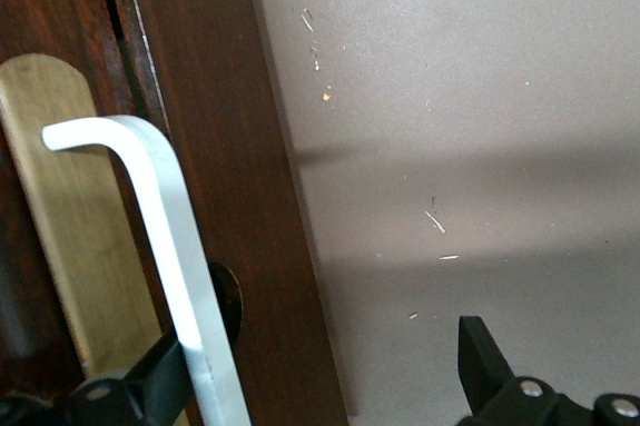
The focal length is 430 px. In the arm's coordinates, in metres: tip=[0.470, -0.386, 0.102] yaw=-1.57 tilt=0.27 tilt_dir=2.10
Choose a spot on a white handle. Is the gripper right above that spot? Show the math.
White handle: at (168, 238)
Going straight down, the gripper lands at: (384, 225)
Gap right in the image ~ -0.032 m
Gap up in the image ~ 0.052 m (as if seen from straight overhead; perspective puts the point's pixel below the landing spot)
Image right, in the arm's axes = (cos(yaw), sin(yaw)) = (cos(-1.57), sin(-1.57)) = (0.001, -1.000)
Image up, in the arm's axes = (-sin(yaw), cos(yaw)) = (1.000, 0.001)
Move = gap right * image right + gap up * image up = -0.032 * (0.001, -1.000) + 0.052 * (1.000, 0.001) = (0.052, 0.032) m
New position = tip + move = (0.470, -0.386) + (0.052, 0.032) = (0.522, -0.354) m
Length of the move = sqrt(0.052**2 + 0.032**2) = 0.061 m
Lined up (within 0.02 m)? 0.061 >= 0.02, so no
